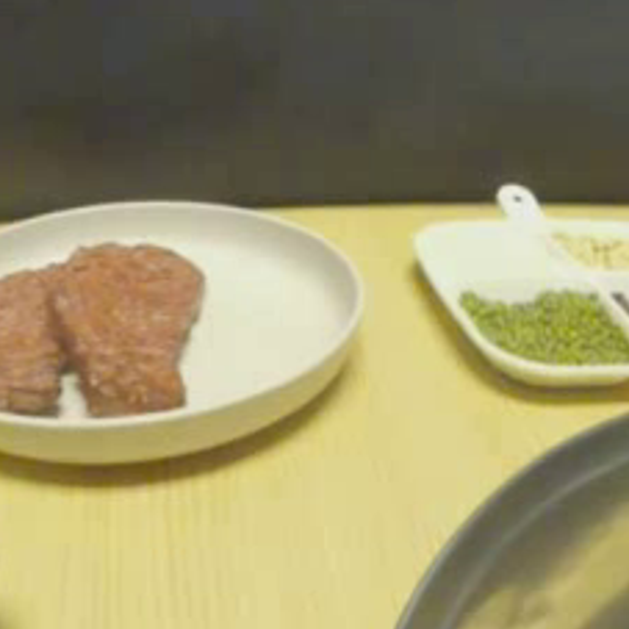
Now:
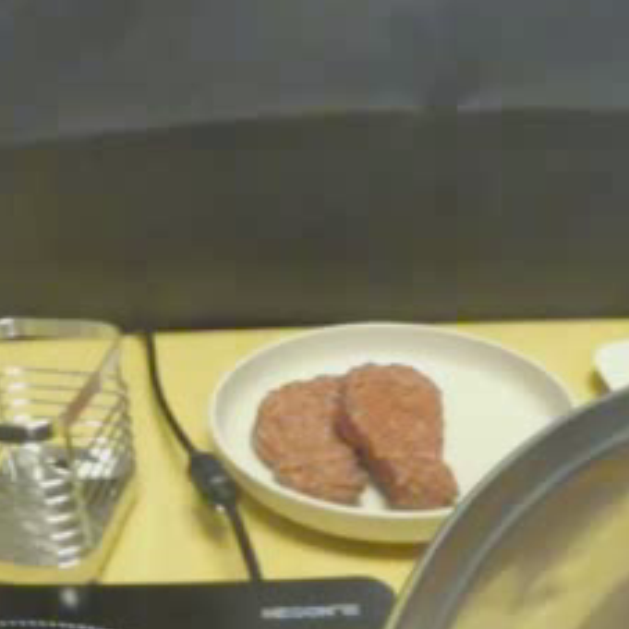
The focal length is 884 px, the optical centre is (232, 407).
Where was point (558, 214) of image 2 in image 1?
[374, 80]
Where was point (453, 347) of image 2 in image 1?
[229, 227]
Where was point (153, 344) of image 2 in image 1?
out of view
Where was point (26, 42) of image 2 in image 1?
out of view
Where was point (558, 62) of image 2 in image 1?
out of view
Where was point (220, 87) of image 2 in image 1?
out of view
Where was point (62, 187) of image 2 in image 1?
out of view
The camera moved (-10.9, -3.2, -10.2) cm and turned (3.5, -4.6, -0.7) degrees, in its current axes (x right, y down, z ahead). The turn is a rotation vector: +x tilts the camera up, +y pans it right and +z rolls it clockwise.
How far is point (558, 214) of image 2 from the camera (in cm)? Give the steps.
Same point in image 1: (374, 80)
Lens distortion: too large to triangulate
Depth ≈ 59.9 cm
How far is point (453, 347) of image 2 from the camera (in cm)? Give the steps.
Same point in image 1: (229, 227)
Lens distortion: too large to triangulate
Depth ≈ 57.2 cm
